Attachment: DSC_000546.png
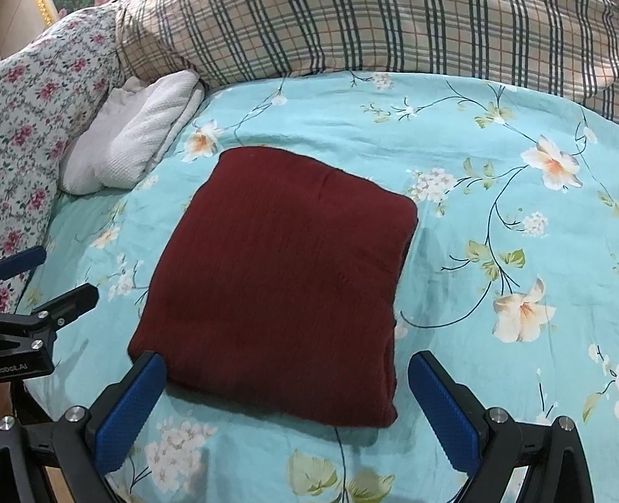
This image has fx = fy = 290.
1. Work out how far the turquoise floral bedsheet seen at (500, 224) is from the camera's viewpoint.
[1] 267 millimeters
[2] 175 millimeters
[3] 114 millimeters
[1]
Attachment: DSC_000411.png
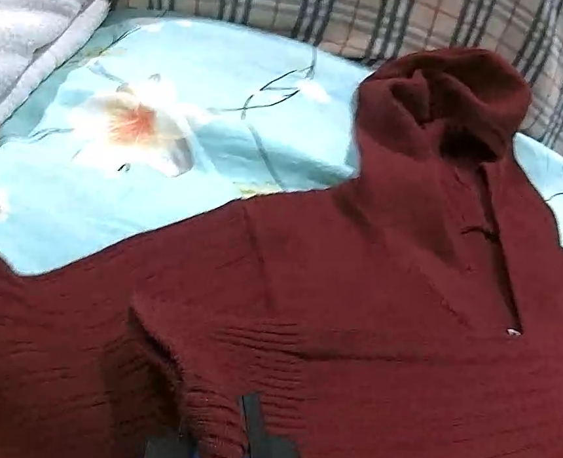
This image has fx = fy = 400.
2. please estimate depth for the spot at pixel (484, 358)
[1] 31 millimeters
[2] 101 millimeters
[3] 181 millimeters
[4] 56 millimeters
[3]
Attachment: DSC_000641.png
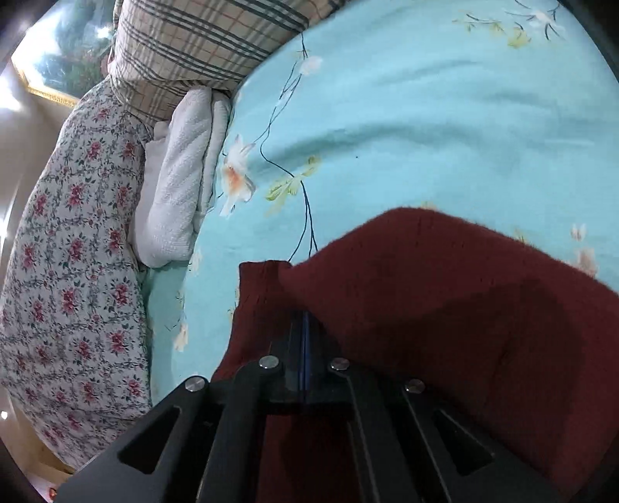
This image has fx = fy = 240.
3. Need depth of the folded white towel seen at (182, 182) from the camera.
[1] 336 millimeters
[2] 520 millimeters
[1]
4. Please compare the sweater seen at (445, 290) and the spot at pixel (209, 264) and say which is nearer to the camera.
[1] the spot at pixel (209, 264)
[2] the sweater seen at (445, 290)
[2]
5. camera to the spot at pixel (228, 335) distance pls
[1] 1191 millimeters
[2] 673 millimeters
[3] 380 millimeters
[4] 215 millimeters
[4]
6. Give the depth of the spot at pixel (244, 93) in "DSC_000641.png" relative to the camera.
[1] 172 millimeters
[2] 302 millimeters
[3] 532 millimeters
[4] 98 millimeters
[2]
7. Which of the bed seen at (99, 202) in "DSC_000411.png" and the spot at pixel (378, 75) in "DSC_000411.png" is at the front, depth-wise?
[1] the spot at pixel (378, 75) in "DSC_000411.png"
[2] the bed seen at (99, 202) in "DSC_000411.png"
[2]
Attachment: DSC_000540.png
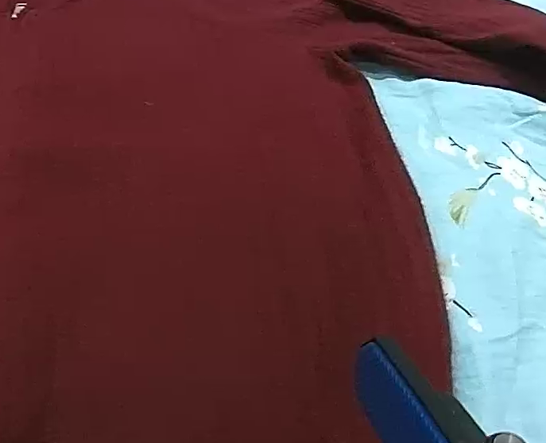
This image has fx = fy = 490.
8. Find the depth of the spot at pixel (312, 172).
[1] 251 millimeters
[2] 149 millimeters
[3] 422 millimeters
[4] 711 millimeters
[1]
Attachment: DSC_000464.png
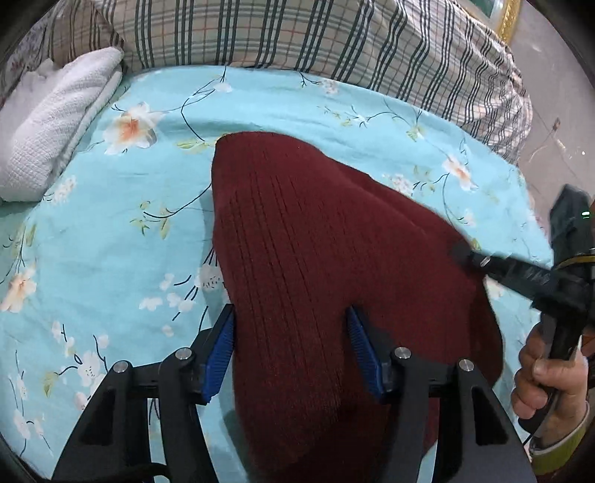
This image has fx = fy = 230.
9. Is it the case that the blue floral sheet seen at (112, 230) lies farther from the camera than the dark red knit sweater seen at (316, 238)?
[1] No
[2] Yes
[2]
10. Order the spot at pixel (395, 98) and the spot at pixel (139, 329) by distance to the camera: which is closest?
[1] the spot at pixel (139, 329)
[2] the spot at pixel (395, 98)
[1]
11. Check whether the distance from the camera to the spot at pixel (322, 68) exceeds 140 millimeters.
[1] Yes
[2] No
[1]
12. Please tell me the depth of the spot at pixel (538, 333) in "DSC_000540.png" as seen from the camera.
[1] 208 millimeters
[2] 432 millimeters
[1]
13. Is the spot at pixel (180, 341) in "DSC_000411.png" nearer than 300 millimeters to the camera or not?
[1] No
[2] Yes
[2]
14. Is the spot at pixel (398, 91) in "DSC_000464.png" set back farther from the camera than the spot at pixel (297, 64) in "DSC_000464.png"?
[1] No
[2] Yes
[2]
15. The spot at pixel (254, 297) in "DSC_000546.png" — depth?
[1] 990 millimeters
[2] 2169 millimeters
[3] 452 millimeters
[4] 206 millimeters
[4]
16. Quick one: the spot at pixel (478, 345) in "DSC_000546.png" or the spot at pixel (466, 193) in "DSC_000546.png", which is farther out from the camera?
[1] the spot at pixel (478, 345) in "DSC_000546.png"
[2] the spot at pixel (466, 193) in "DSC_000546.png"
[2]
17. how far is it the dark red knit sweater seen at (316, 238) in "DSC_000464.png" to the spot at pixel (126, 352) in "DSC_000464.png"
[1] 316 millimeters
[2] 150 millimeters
[2]
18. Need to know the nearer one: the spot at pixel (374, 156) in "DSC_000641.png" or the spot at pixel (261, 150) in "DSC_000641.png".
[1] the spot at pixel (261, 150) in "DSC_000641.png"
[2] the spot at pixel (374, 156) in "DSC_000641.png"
[2]
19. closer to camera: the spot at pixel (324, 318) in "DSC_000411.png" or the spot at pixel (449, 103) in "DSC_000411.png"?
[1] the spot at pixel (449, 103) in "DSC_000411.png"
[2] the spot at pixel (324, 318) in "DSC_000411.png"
[2]
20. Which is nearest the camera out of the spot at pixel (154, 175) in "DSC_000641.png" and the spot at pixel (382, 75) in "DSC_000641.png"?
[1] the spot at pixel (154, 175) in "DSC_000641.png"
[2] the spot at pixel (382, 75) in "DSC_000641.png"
[2]
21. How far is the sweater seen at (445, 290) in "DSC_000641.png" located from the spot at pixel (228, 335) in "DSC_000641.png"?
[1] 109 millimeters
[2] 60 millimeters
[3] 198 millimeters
[3]
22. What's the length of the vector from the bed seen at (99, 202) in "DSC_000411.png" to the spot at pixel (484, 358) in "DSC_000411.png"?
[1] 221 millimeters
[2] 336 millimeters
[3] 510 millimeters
[1]
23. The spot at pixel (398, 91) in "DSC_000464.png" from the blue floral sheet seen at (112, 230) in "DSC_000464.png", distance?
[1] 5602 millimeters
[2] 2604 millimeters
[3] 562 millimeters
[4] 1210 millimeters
[3]
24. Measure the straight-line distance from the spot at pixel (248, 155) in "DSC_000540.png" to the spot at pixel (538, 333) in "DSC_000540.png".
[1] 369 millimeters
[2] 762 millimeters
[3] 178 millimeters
[3]
